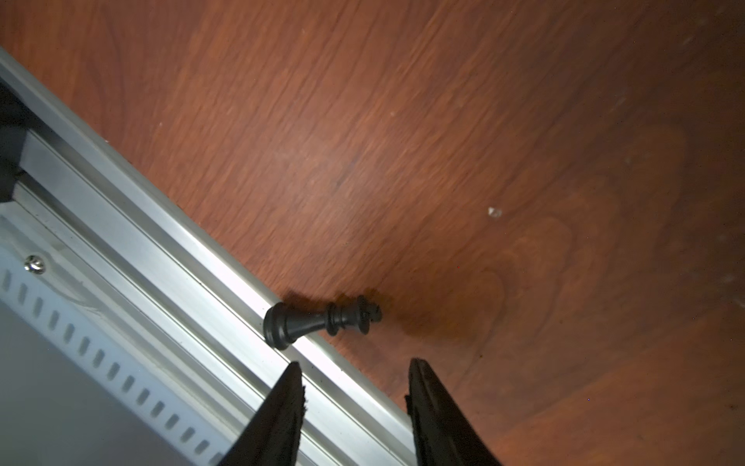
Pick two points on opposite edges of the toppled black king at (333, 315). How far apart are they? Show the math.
Physical size ~ 5.3 cm
Edge pixels: (262, 329), (379, 307)
Apparent size = sqrt((379 - 262)**2 + (329 - 307)**2) = 119 px
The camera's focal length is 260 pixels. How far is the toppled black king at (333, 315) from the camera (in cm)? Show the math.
Distance from the camera = focal length * physical size / apparent size = 260 * 5.3 / 119 = 11.6 cm
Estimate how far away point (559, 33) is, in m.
0.075
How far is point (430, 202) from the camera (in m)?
0.094
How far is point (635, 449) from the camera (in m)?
0.108
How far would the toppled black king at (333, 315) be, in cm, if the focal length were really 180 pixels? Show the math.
Distance from the camera = focal length * physical size / apparent size = 180 * 5.3 / 119 = 8.0 cm
